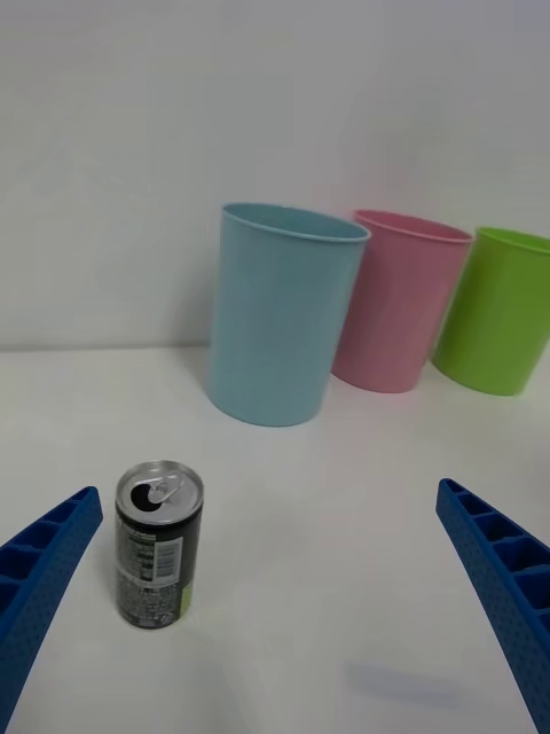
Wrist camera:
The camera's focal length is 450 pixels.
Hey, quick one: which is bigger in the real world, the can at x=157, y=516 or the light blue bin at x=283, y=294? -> the light blue bin
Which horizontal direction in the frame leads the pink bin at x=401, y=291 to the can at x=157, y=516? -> left
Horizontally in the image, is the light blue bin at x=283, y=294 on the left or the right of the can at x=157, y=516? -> right
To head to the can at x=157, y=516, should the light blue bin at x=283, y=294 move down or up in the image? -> down
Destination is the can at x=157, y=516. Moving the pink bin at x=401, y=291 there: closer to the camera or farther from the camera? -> closer
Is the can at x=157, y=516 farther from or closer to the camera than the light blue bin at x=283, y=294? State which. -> closer
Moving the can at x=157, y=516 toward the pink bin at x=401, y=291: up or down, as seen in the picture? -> up
